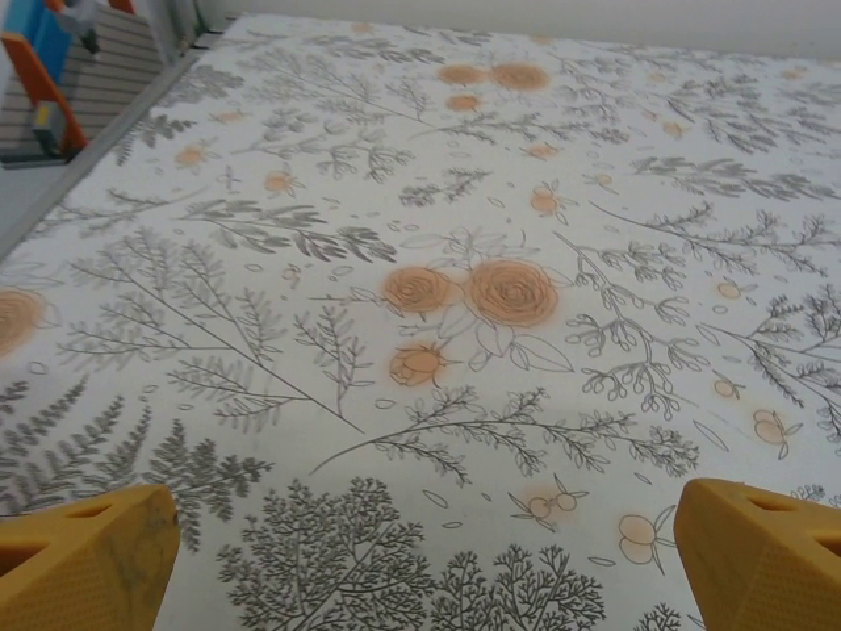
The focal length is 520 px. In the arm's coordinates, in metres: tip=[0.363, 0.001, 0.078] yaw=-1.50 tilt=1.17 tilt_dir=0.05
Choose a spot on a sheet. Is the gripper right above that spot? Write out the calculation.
Sheet: pixel (425, 301)
Spot straight below the gripper: (419, 604)
Offset right in the image: about 0.003 m
Offset up in the image: about 0.115 m
Image right, in the arm's axes = (cos(yaw), sin(yaw)) = (cos(-1.50), sin(-1.50)) = (0.071, -0.997)
Image up, in the arm's axes = (-sin(yaw), cos(yaw)) = (0.997, 0.071)
Move = offset right * image right + offset up * image up = 0.003 * (0.071, -0.997) + 0.115 * (0.997, 0.071) = (0.115, 0.005) m
Goal = tip + move = (0.363, 0.001) + (0.115, 0.005) = (0.478, 0.006) m
Length of the move = sqrt(0.115^2 + 0.005^2) = 0.115 m
Lined up (within 0.02 m)? 0.115 >= 0.02, so no
